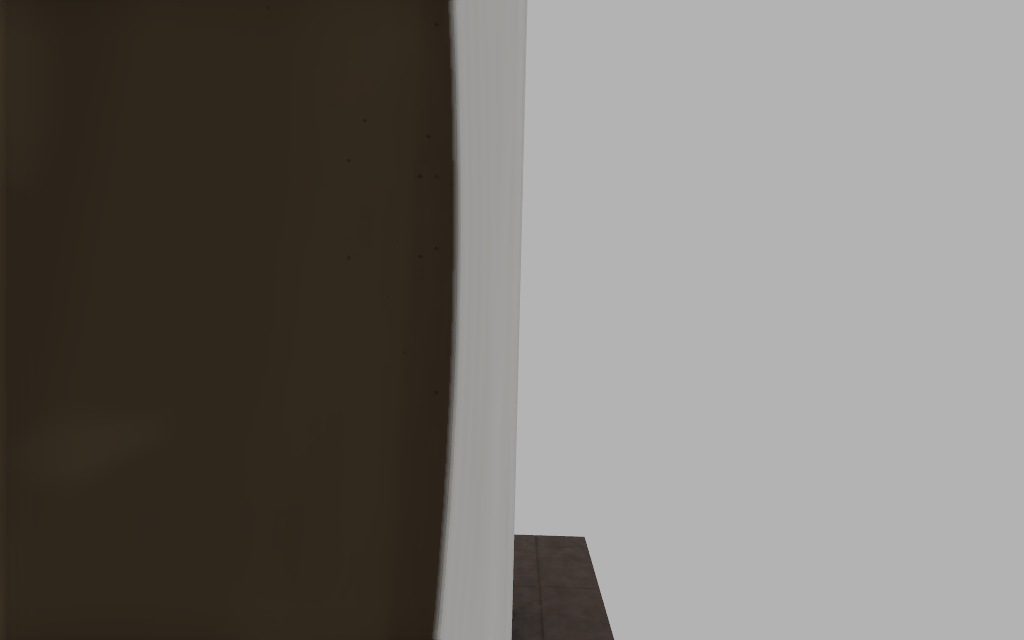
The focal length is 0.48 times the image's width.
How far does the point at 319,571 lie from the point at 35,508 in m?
0.113

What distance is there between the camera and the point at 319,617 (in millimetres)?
165

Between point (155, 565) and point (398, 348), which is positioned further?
point (398, 348)

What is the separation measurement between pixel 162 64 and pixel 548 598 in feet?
5.991

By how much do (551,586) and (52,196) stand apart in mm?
1894

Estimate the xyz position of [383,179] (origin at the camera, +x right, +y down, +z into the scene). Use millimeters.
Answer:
(-57, -63, 227)

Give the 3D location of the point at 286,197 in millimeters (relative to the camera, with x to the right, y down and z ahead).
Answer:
(-60, -32, 135)

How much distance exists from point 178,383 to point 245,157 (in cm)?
5.2

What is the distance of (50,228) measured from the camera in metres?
0.068

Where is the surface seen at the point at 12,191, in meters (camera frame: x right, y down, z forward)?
(-0.061, -0.016, 0.062)

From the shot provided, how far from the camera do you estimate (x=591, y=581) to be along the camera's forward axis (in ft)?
5.757

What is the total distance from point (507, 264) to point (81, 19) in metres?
0.070

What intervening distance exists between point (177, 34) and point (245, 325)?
0.058m

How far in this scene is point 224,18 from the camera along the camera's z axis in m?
0.105

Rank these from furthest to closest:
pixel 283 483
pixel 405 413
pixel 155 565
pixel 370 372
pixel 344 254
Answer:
pixel 405 413
pixel 370 372
pixel 344 254
pixel 283 483
pixel 155 565

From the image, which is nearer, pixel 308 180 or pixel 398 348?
pixel 308 180

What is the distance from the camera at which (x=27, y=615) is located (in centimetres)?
6.6

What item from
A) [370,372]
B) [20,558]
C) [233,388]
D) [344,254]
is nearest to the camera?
[20,558]

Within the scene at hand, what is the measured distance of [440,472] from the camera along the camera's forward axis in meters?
0.419

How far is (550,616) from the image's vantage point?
1545mm

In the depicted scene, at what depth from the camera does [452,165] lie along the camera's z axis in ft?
1.459

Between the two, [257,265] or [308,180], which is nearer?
[257,265]

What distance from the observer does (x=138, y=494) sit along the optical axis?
0.085m
